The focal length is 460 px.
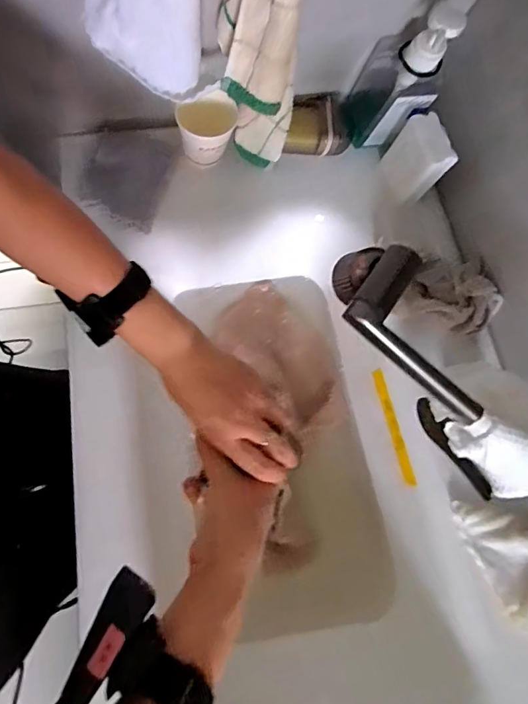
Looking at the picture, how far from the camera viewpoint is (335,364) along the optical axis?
63.7cm

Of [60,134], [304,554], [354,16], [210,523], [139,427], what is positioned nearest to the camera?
[210,523]

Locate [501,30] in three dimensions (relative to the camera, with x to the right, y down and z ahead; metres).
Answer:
(0.260, -0.356, 0.474)

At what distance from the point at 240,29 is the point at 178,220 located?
27.4 centimetres

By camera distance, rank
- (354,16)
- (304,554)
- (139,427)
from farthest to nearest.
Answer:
(139,427)
(304,554)
(354,16)

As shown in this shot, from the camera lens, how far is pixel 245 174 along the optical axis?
1.841 ft

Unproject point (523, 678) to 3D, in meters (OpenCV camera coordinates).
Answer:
(0.237, 0.292, 0.573)

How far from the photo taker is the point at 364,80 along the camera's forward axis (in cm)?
52.6

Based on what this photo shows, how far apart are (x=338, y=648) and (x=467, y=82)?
0.639 meters

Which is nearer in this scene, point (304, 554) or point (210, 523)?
point (210, 523)

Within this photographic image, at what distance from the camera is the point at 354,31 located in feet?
1.491

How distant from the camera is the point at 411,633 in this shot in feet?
1.807

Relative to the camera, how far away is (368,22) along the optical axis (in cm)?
44.5

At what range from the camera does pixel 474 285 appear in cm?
52.5

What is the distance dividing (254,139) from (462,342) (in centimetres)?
33.1

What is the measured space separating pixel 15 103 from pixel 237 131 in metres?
0.269

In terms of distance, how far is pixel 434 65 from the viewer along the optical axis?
17.86 inches

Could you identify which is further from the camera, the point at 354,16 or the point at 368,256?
the point at 354,16

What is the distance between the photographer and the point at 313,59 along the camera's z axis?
48.3cm

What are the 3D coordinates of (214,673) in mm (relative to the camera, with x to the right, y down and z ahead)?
(-38, 192, 345)

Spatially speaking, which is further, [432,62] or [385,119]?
[385,119]

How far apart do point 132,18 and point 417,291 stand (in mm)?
421

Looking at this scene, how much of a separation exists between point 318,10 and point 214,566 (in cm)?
50.8
